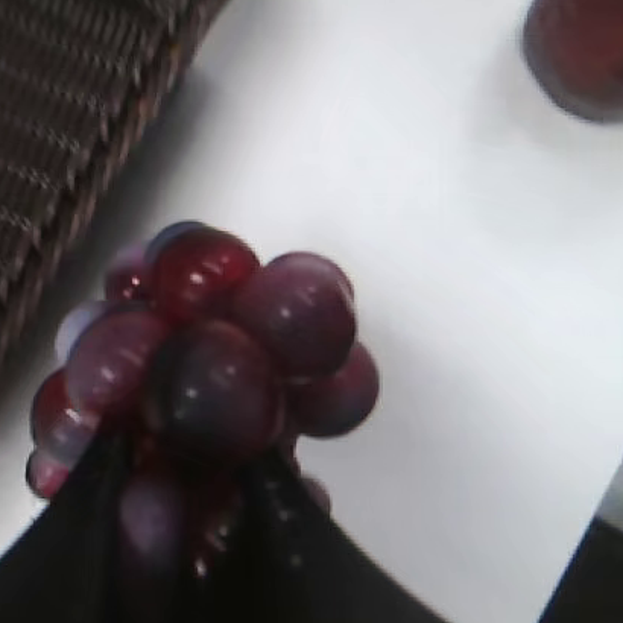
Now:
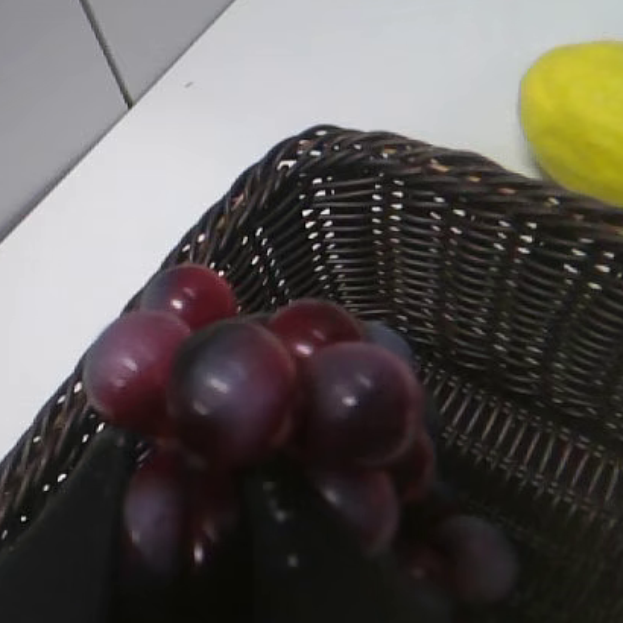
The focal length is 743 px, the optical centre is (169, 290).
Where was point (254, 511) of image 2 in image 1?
on the gripper
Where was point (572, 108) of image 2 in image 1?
out of view
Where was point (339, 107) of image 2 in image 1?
out of view
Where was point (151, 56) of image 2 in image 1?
out of view
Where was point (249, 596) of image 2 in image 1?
on the gripper
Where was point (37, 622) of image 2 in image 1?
on the gripper
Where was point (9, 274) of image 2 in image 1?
out of view
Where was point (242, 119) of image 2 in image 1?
out of view
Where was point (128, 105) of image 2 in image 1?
out of view
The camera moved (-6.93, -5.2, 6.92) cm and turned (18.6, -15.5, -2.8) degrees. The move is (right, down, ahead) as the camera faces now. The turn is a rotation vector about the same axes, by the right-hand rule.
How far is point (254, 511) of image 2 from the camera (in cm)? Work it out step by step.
Match in image 1: it moves with the camera, so can't triangulate
Depth ≈ 9.7 cm
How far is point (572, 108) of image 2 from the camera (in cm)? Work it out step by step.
Match in image 1: out of view, so can't triangulate
Depth ≈ 32.4 cm
